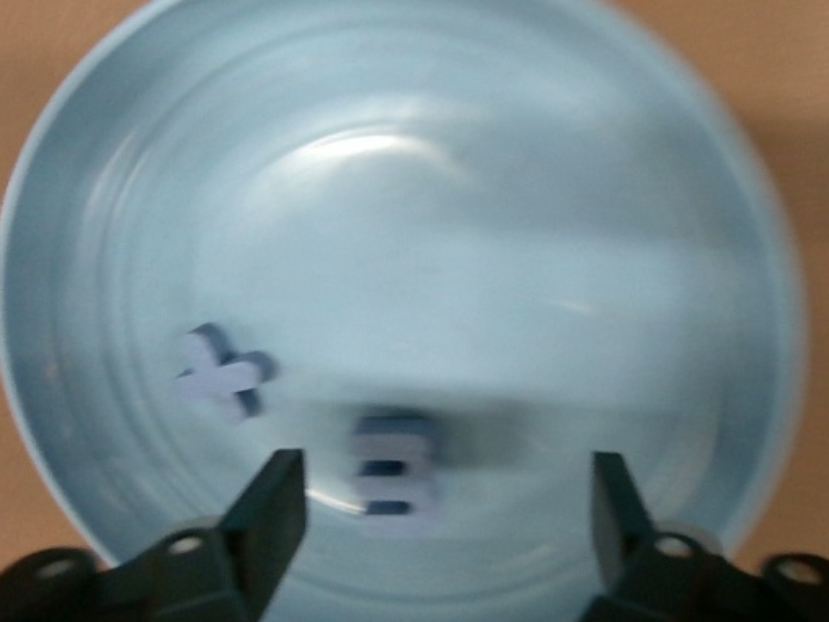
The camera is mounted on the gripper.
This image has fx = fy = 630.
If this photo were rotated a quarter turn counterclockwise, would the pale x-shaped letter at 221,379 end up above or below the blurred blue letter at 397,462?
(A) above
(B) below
(B) below
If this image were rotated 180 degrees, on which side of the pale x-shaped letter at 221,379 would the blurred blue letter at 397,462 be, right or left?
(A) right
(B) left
(B) left
